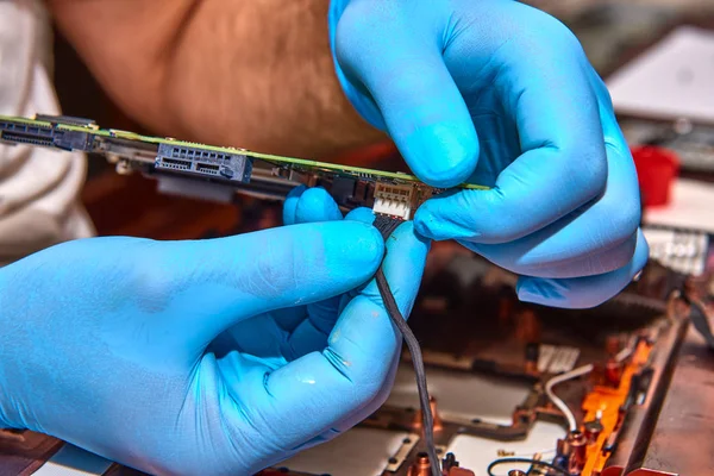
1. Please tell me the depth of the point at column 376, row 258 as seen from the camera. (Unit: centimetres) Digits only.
31.8
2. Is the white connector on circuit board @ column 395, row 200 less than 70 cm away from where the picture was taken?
yes
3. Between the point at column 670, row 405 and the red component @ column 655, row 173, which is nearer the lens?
point at column 670, row 405
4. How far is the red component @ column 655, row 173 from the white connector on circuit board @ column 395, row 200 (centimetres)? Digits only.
26.2
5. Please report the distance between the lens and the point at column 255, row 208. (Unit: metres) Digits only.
0.490
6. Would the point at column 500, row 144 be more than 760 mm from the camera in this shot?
no
